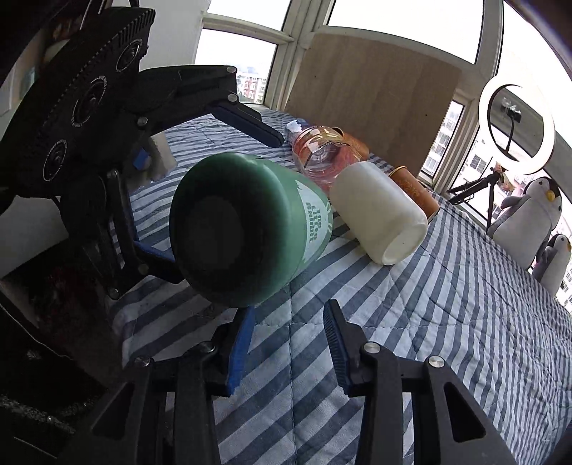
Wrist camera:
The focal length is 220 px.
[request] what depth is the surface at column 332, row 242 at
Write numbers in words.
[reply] Two hundred thirteen millimetres.
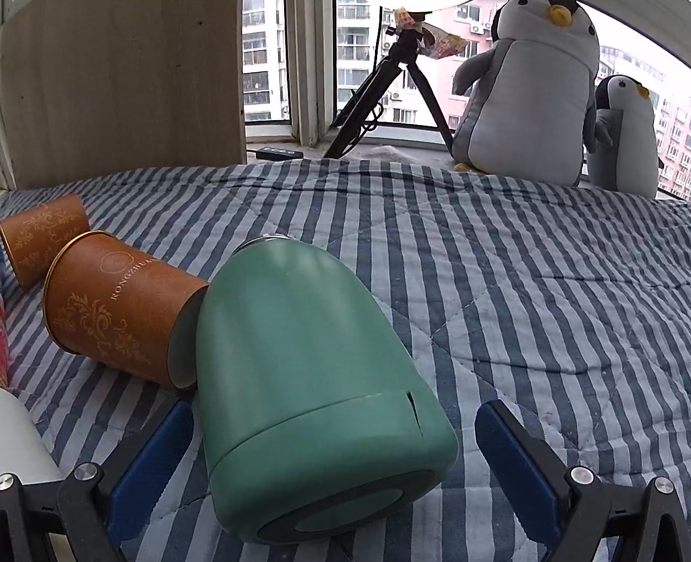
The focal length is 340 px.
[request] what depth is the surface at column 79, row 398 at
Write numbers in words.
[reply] One hundred thirty-six millimetres.
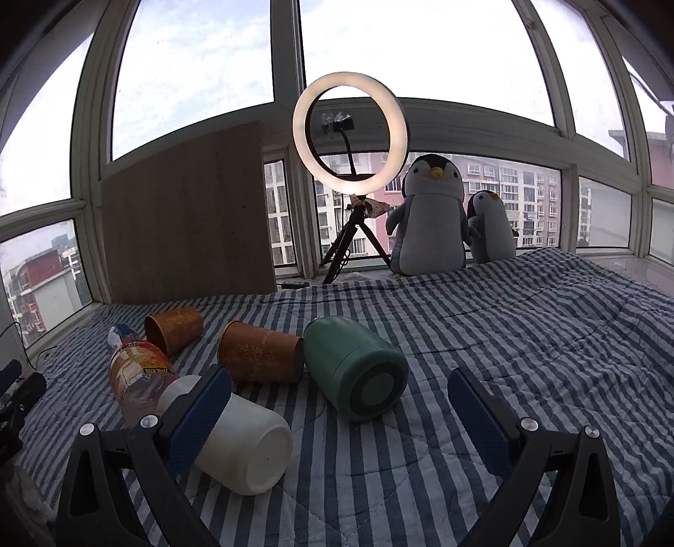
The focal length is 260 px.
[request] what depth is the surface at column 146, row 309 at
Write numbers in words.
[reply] Five hundred ten millimetres.
